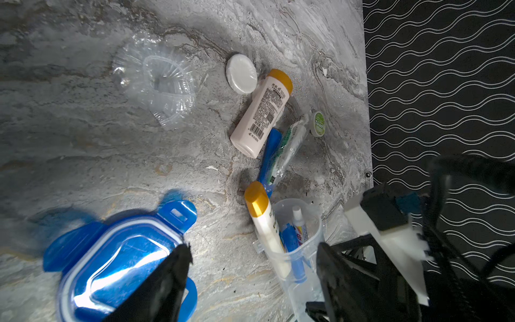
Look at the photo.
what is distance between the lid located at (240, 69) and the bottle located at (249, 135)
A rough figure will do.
8 cm
